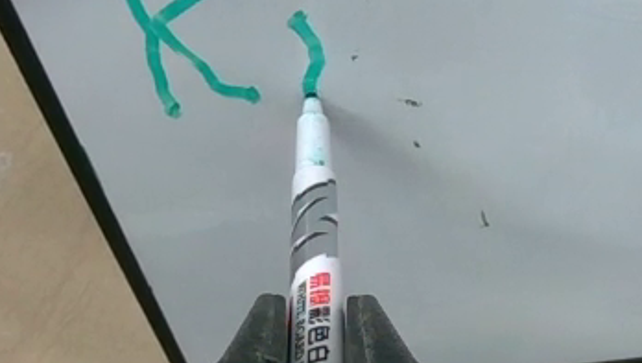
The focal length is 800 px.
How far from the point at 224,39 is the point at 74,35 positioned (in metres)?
0.036

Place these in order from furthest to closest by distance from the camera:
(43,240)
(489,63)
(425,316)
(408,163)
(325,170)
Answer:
1. (43,240)
2. (425,316)
3. (408,163)
4. (489,63)
5. (325,170)

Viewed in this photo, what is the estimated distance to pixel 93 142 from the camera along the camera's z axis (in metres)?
0.216

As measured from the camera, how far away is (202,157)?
21.9cm

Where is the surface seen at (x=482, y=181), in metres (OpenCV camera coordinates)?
(0.045, 0.000, 0.224)

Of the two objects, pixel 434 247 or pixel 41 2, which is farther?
pixel 434 247

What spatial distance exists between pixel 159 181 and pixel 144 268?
36 millimetres

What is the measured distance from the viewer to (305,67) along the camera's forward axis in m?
0.200

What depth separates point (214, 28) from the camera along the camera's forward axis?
0.192 metres

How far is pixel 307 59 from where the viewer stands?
19.8 cm

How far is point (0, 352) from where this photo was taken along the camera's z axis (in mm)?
334

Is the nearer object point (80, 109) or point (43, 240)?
point (80, 109)

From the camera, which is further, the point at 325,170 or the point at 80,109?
the point at 80,109

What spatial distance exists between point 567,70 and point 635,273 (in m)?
0.084

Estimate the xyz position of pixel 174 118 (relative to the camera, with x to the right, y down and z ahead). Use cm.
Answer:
(-3.8, -1.6, 21.1)

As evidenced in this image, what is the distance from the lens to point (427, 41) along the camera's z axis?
194 millimetres

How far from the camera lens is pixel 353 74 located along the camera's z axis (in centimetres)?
20.1

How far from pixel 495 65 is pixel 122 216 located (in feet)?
0.373

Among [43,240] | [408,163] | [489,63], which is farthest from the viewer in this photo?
[43,240]

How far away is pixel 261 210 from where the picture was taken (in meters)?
0.233

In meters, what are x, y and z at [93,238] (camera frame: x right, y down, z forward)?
(-0.097, 0.025, 0.340)

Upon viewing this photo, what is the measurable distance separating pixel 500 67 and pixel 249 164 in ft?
0.234

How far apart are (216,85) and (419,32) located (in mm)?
52
